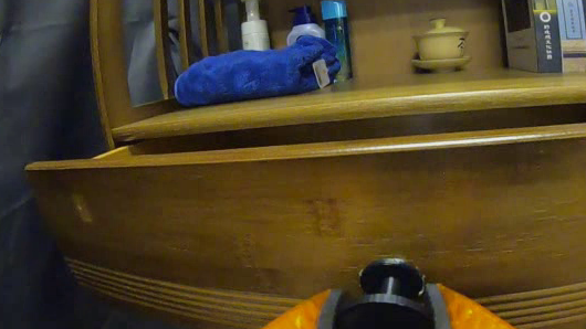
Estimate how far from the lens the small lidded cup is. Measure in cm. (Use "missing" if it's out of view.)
Along the camera's viewing axis, the small lidded cup is 42.3 cm out.
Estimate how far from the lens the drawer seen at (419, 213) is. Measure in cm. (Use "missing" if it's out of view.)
The distance between the lens and the drawer seen at (419, 213) is 13.2 cm.
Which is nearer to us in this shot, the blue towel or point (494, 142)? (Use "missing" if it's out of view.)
Between the blue towel and point (494, 142), the one more in the foreground is point (494, 142).
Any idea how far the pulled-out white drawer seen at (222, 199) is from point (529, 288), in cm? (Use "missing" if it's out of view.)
missing
